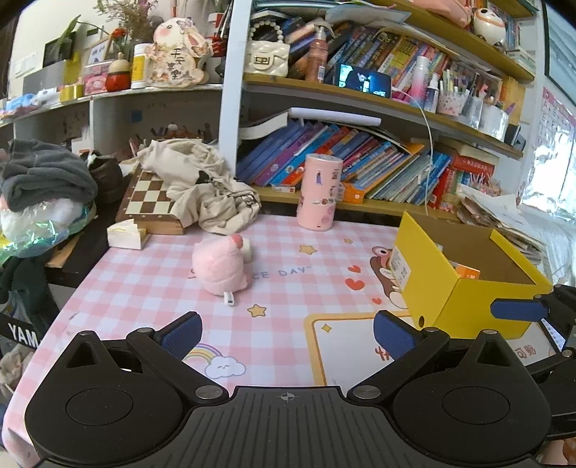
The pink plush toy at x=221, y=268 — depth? The camera is 13.7 inches from the pink plush toy at x=221, y=268.
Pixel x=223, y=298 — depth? The camera is 14.9 inches from pixel x=223, y=298.
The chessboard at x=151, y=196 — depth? The camera is 19.9 inches from the chessboard at x=151, y=196.
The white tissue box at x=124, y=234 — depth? The camera is 17.3 inches from the white tissue box at x=124, y=234.
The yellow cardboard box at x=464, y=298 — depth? The camera is 11.4 inches from the yellow cardboard box at x=464, y=298.
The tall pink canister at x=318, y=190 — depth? The camera is 22.2 inches from the tall pink canister at x=318, y=190.
